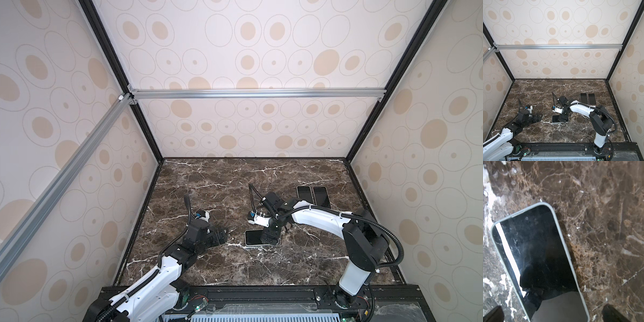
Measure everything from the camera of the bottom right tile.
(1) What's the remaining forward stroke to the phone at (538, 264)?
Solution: 4 cm.
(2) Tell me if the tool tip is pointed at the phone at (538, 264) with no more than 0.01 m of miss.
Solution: Nope.
